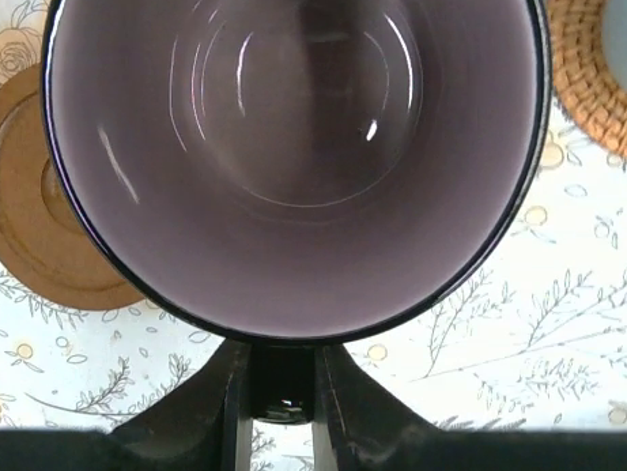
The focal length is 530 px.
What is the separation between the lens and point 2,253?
0.773 feet

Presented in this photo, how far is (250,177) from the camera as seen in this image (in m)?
0.137

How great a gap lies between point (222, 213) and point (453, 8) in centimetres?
6.6

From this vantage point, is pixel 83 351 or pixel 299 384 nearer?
pixel 299 384

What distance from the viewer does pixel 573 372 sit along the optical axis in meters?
0.227

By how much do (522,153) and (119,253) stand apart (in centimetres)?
7.6

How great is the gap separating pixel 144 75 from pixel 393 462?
0.329 feet

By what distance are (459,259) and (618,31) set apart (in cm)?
12.2

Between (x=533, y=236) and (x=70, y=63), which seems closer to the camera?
(x=70, y=63)

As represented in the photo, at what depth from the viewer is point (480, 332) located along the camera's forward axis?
0.750 feet

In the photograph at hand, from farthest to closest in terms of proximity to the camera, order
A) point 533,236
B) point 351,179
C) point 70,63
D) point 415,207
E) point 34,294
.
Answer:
point 34,294 → point 533,236 → point 351,179 → point 415,207 → point 70,63

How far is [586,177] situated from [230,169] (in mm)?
149

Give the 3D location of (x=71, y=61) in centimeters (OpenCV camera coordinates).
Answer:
(-4.4, -3.2, 9.6)

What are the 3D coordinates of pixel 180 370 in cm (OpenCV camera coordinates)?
(-6.4, 6.5, 25.0)

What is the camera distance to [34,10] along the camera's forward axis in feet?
0.743

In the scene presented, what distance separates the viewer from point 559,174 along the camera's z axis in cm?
21.3

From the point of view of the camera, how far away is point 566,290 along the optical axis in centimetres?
22.1

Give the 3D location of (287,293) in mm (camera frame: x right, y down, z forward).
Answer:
(-5, 12, 109)

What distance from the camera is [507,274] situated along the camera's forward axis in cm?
22.3

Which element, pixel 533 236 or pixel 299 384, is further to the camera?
pixel 533 236

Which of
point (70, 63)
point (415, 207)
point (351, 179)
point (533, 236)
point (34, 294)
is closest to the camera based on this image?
point (70, 63)

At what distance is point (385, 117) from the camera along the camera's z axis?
139mm

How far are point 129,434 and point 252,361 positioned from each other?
0.152ft
